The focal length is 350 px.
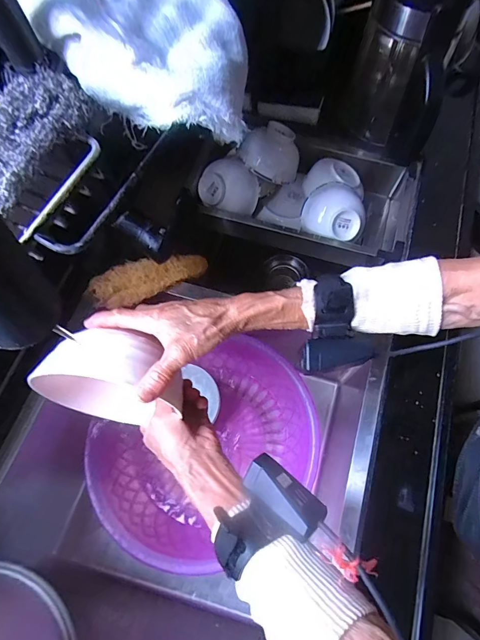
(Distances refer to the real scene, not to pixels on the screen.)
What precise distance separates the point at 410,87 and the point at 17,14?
53.7 cm

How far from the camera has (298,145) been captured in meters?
0.635

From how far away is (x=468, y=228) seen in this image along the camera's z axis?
687 millimetres

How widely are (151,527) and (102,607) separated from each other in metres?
0.110

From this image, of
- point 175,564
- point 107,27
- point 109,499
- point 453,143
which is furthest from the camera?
point 453,143

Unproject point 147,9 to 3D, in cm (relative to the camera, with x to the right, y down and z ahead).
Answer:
(-7.4, -26.0, 31.5)

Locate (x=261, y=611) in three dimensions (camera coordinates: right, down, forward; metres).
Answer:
(0.017, 0.218, 0.260)

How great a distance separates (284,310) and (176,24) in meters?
0.258

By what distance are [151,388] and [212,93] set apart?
25.6cm

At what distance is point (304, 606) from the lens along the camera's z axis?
243 millimetres

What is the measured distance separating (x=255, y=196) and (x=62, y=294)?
0.339 meters

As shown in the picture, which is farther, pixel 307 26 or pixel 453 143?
pixel 453 143

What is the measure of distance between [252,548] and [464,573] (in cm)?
33.5

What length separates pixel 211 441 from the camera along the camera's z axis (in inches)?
14.62

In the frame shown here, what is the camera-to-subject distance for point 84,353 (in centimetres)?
34.0

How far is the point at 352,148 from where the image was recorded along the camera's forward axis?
641 millimetres

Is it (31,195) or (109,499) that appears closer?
(31,195)

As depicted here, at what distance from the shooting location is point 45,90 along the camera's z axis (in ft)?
0.944

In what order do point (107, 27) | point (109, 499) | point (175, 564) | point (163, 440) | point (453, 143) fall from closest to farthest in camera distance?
1. point (107, 27)
2. point (163, 440)
3. point (175, 564)
4. point (109, 499)
5. point (453, 143)

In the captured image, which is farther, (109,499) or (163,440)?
(109,499)

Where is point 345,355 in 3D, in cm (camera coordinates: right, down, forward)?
(10.4, 3.5, 33.1)

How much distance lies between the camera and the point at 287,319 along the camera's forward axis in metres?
0.339

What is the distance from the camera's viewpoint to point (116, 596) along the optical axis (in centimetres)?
54.9
